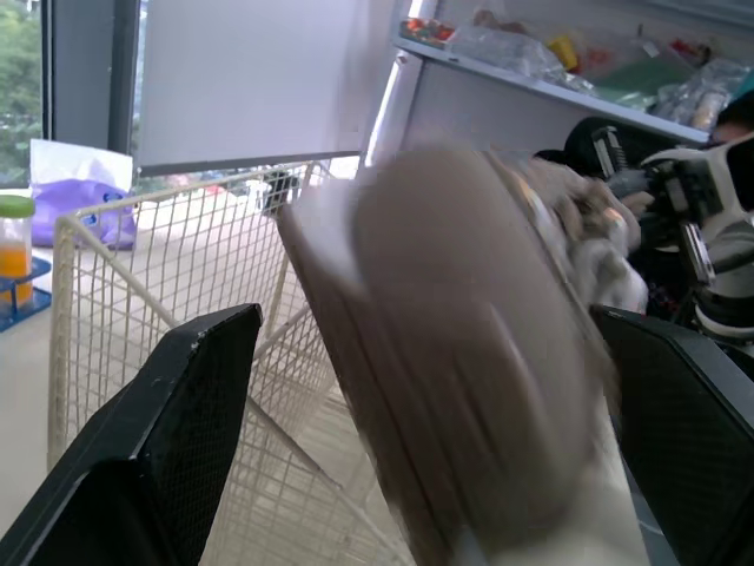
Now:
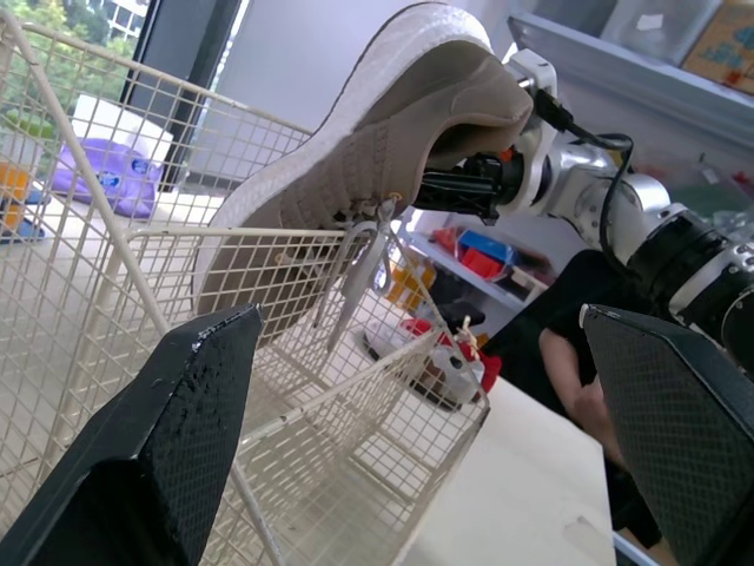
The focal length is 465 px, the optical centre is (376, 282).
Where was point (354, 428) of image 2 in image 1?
hidden
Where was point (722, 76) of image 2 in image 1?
out of view
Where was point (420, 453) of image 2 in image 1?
hidden
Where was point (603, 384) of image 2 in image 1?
on the gripper
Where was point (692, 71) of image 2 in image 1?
out of view
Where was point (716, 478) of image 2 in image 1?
on the gripper
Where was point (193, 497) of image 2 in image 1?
on the gripper
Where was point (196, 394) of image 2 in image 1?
on the gripper
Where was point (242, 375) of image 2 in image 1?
on the gripper
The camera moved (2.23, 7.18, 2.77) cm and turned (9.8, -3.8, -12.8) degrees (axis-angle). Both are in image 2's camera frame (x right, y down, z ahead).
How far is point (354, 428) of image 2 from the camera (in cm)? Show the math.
Same point in image 1: hidden, so can't triangulate
Depth by eye ~ 34.9 cm
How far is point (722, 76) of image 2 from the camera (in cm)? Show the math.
Same point in image 1: out of view, so can't triangulate
Depth by eye ~ 122.0 cm
